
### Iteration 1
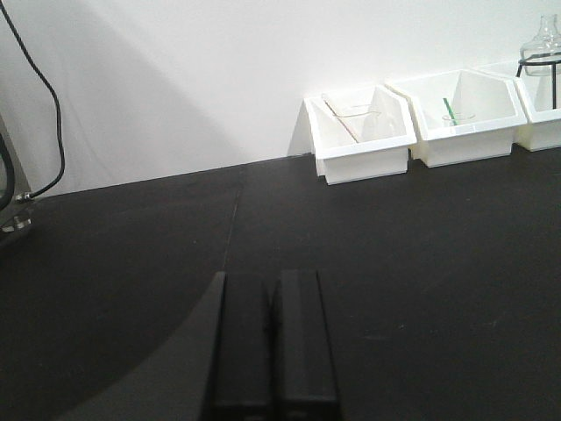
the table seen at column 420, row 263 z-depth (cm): 45
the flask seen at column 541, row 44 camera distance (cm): 69
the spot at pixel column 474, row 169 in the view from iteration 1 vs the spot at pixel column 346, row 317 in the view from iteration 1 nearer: spot at pixel column 346, row 317 in the view from iteration 1

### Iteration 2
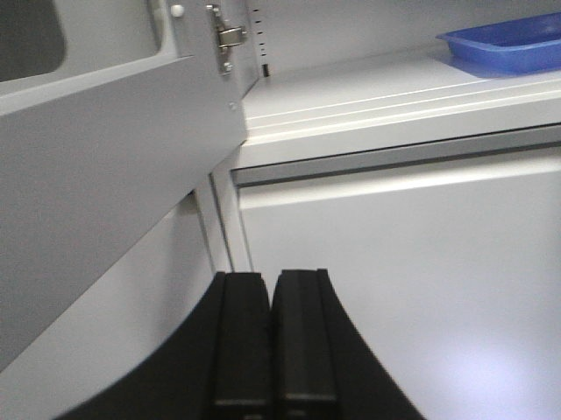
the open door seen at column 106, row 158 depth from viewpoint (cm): 21
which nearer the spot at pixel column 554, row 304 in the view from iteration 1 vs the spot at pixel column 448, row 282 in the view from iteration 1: spot at pixel column 554, row 304 in the view from iteration 1
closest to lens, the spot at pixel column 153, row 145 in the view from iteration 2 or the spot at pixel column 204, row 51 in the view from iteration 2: spot at pixel column 153, row 145 in the view from iteration 2
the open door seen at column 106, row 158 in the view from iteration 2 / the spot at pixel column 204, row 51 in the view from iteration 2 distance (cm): 17
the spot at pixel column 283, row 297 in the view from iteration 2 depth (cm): 10
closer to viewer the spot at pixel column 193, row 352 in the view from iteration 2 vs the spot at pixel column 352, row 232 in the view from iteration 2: spot at pixel column 193, row 352 in the view from iteration 2
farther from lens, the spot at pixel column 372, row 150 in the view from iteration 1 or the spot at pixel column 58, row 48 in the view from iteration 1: spot at pixel column 58, row 48 in the view from iteration 1
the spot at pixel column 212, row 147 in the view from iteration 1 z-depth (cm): 89
